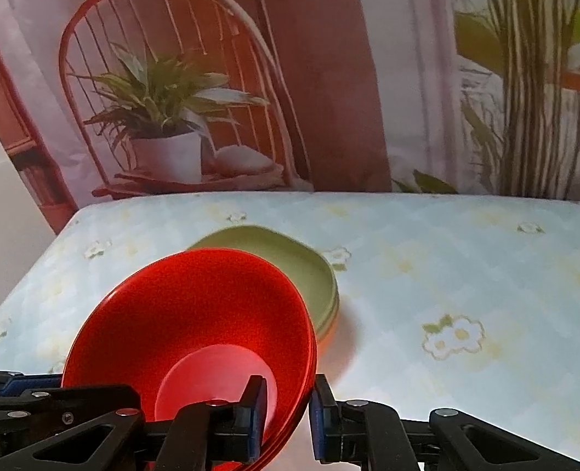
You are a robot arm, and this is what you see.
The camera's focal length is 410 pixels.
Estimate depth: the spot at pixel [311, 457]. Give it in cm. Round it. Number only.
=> 22
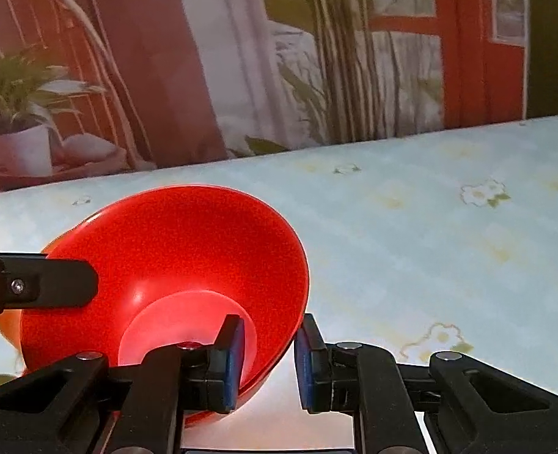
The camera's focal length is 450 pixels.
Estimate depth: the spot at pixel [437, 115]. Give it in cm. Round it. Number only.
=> 52
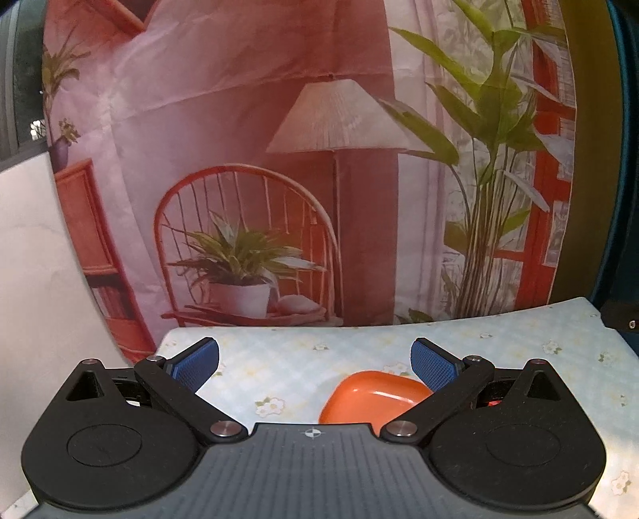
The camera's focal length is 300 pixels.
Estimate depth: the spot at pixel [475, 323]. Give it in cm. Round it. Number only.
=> 53
